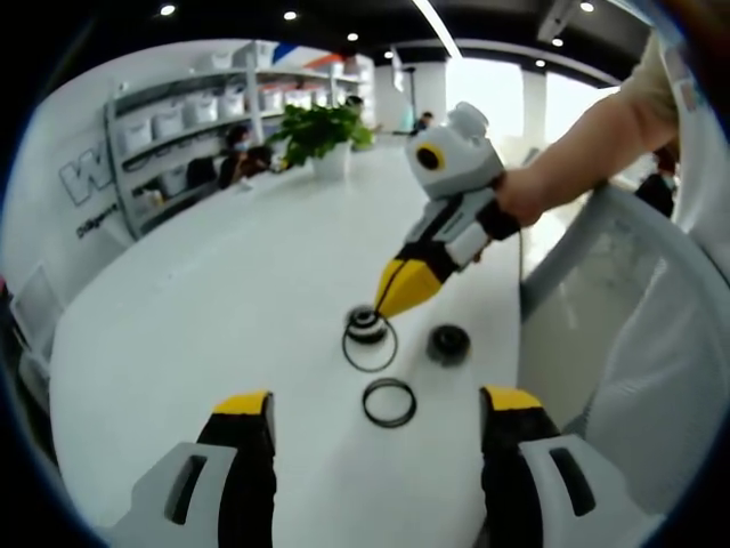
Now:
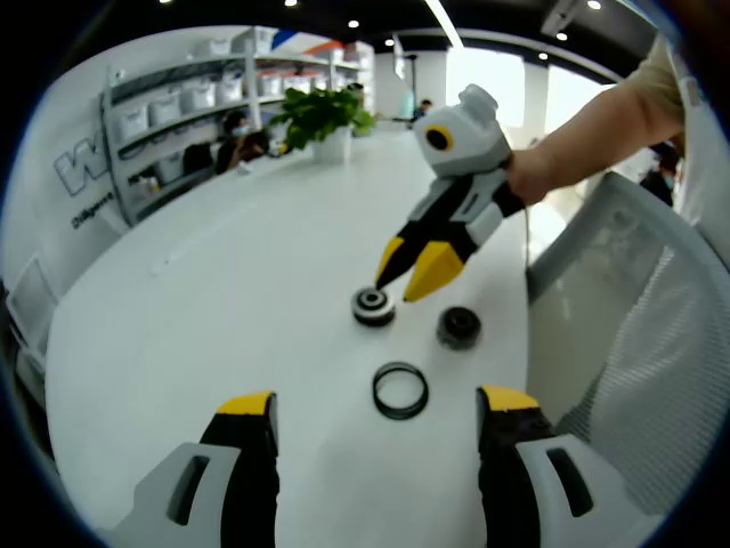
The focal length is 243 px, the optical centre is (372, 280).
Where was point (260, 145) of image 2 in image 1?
[262, 160]
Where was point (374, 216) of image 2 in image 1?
[371, 234]
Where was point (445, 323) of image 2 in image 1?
[434, 341]
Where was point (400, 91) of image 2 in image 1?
[400, 104]
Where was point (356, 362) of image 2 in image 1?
[348, 377]
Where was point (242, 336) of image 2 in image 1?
[242, 351]
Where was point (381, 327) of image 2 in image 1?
[372, 344]
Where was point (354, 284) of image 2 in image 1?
[348, 303]
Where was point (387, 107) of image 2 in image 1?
[387, 121]
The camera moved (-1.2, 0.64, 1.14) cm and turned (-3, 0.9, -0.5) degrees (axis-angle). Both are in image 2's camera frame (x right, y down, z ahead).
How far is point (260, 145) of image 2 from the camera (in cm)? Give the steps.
In image 1: (262, 160)
Lens distortion: too large to triangulate
Depth by eye ≈ 159.3 cm
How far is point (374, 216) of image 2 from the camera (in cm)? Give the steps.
In image 1: (371, 234)
Lens distortion: small
Without the rotation = (371, 234) rotated by (3, -0.9, 0.5) degrees = (368, 221)
Shift in x = 368 - 374 = -6 px, too small to triangulate
Depth by eye ≈ 41.8 cm
